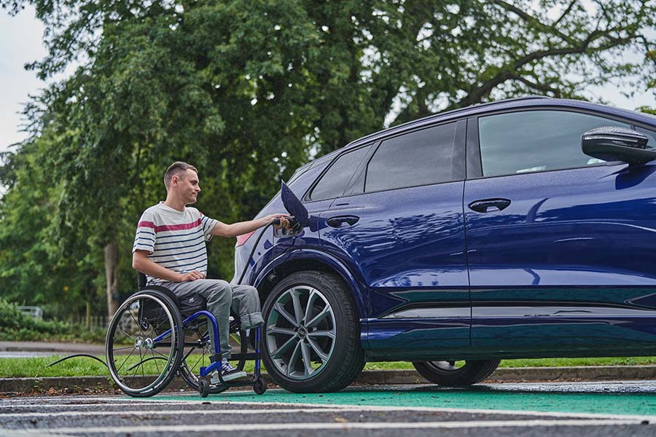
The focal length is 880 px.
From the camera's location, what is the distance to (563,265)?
17.0 feet

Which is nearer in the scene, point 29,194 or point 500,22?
point 500,22

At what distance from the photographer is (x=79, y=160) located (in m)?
18.6

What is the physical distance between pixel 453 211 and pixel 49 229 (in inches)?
707

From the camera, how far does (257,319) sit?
621 centimetres

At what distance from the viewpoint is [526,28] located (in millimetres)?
21453

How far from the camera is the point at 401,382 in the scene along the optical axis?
29.3 ft

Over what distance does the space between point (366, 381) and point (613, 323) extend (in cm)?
411

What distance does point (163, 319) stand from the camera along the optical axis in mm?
6223

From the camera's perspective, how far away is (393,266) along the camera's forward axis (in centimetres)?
584

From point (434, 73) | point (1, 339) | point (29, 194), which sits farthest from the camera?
point (29, 194)

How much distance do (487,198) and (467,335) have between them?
87cm

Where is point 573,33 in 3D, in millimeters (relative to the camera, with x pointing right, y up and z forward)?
(6027, 4558, 21547)

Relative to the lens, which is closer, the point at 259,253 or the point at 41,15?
the point at 259,253

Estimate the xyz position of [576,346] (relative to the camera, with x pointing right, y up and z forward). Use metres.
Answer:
(1.47, -0.76, 5.19)

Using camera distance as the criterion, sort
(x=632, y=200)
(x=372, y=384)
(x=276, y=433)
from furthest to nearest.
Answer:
(x=372, y=384) > (x=632, y=200) > (x=276, y=433)

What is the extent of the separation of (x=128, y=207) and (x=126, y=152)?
2511mm

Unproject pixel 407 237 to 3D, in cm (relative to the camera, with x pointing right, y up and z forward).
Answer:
(53, -13, 579)

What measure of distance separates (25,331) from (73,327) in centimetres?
501

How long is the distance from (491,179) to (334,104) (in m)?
13.0

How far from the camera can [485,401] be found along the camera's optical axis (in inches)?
202

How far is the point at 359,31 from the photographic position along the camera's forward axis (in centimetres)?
1916

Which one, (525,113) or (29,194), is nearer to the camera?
(525,113)
